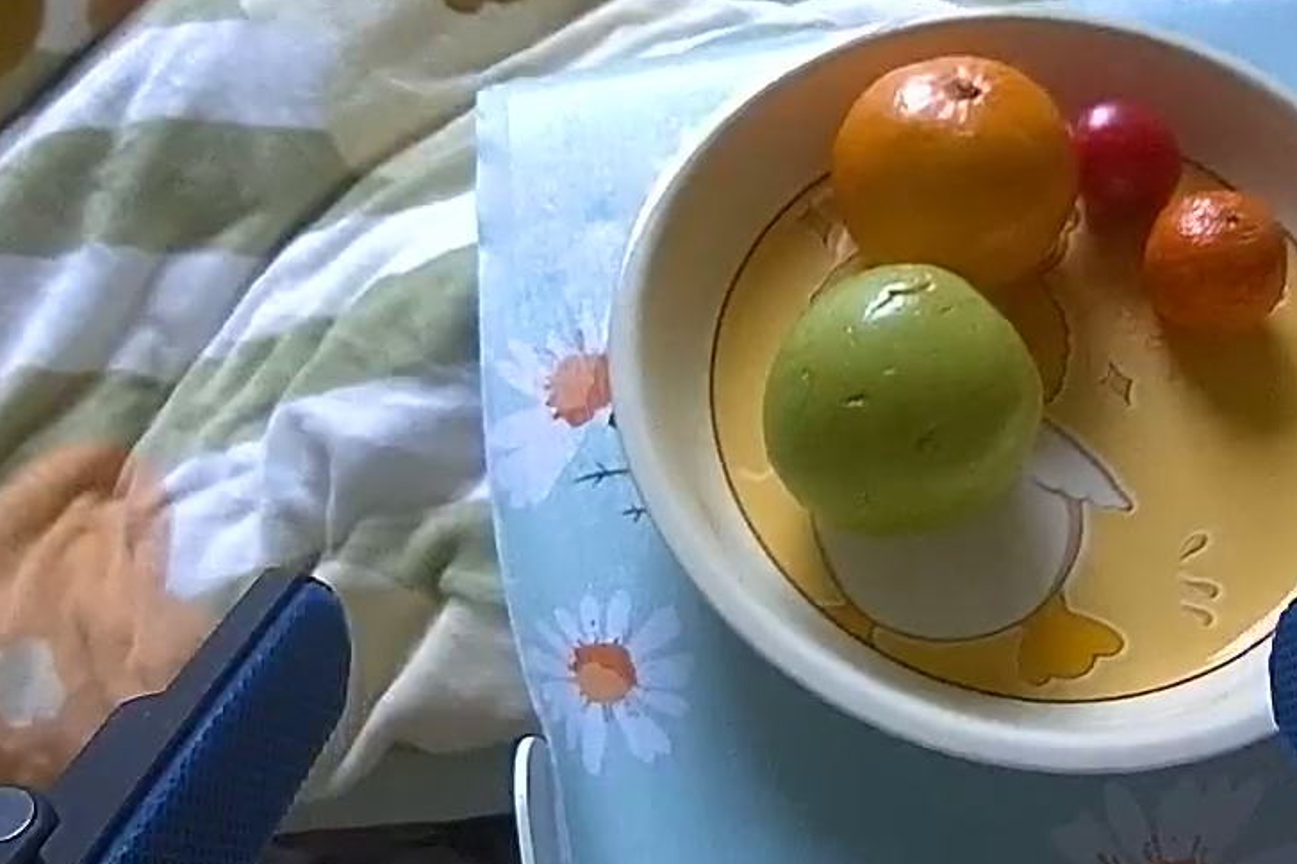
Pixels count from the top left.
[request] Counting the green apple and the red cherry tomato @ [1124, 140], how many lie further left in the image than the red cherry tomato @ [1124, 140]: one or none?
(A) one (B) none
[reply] A
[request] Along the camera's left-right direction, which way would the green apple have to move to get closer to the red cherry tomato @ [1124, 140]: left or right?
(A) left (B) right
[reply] B
